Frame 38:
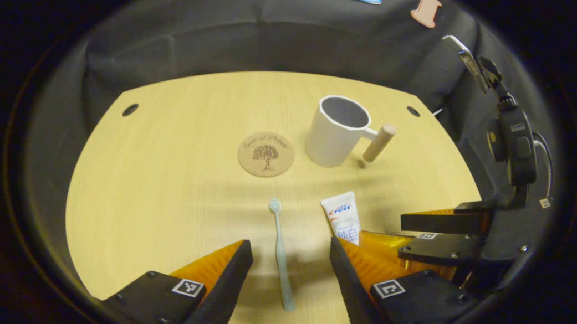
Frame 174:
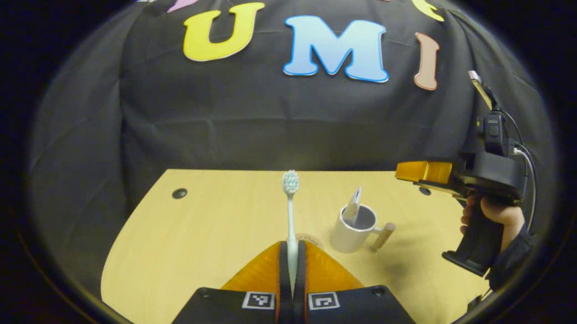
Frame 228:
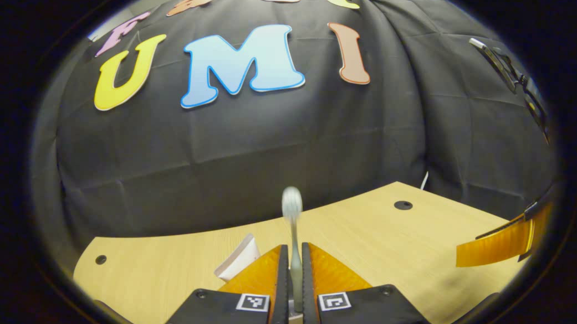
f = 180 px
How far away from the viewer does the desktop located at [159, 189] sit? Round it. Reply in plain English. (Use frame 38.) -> I'd say 9 in.
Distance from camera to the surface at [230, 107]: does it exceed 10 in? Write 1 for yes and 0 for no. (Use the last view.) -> 1
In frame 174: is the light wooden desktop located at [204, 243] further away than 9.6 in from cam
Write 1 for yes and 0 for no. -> 1
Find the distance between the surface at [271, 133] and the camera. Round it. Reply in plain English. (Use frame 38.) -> Approximately 12 in.
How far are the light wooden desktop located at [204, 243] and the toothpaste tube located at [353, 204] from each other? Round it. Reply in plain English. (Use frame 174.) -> ~15 in
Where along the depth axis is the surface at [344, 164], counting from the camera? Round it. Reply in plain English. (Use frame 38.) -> I'd estimate 11 in.
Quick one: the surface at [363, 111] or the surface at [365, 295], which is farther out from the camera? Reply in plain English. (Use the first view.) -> The surface at [363, 111] is more distant.
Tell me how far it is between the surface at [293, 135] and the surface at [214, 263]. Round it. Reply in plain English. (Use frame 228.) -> approx 18 in
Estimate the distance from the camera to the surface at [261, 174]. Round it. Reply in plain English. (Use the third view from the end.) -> 10 in, roughly.
